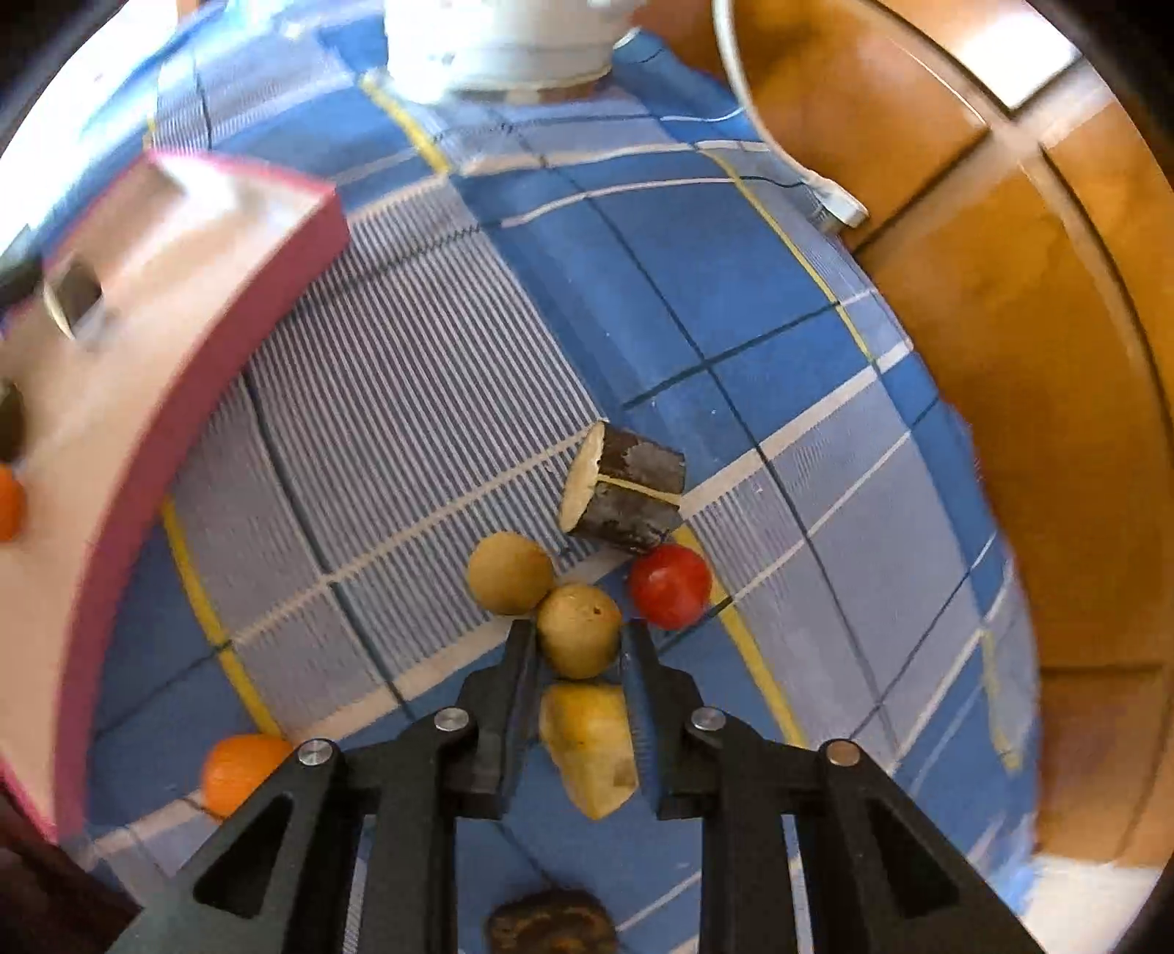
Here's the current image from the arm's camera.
[request] Would someone who claims the orange at pixel [238, 763] lies left of the image centre be mistaken?
[reply] no
[request] If you index the photo as a matrix with rows counted from the top, does the orange at pixel [238, 763] sit in an earlier row than the red tomato at pixel [670, 577]?
[reply] no
[request] To keep the tan round fruit at pixel [511, 571] from colliding with the orange at pixel [238, 763], which sideways direction in the image should it not be moved, right or left?
[reply] left
[request] Plotting raw top-origin pixel (x, y) centers on a standard y-up chart, which point sits nearer the chart's bottom, the red tomato at pixel [670, 577] or the orange at pixel [238, 763]?
[reply] the red tomato
